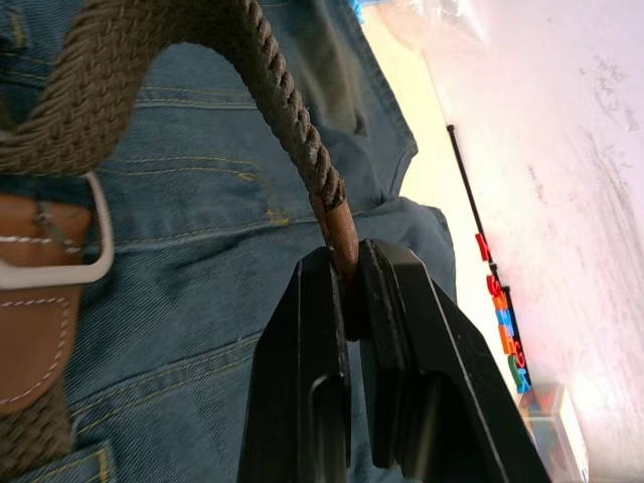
Measured in 3D, the distance from the point at (x=85, y=16) to the point at (x=531, y=20) is 63.0 cm.
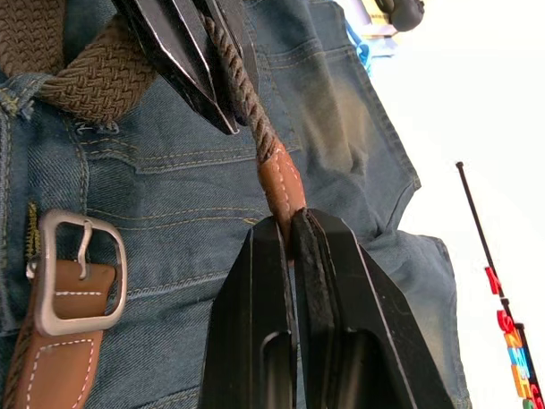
Measured in 3D, the distance from the point at (x=474, y=227) to the point at (x=45, y=110) is 58.5 cm.
